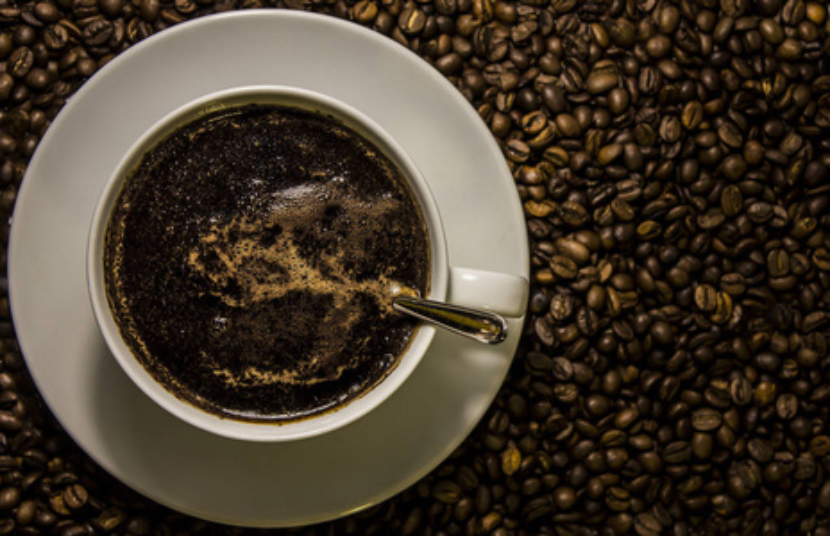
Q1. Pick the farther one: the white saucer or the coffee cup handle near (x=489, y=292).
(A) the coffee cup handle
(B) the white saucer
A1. B

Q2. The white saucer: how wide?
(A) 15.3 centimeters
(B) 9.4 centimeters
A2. A

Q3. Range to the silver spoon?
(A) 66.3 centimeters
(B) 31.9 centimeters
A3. B

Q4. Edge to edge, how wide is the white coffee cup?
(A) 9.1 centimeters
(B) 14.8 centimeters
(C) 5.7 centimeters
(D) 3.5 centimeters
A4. A

